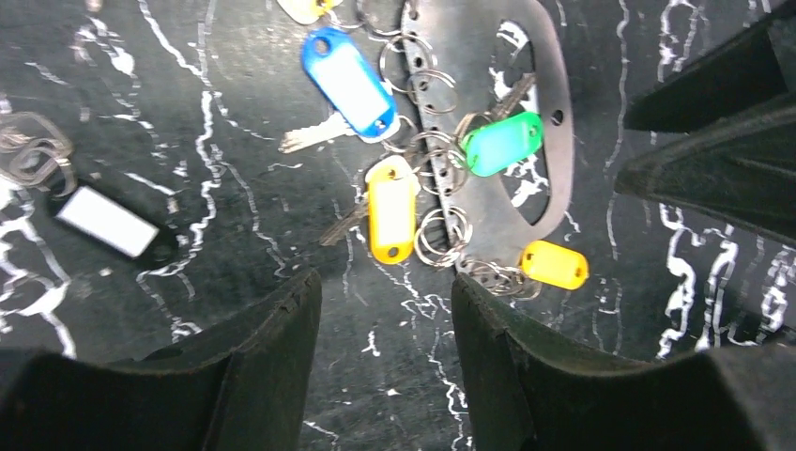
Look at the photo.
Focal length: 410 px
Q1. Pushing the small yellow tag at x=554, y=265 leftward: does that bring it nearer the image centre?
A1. Yes

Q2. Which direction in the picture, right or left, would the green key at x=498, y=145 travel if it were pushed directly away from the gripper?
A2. Right

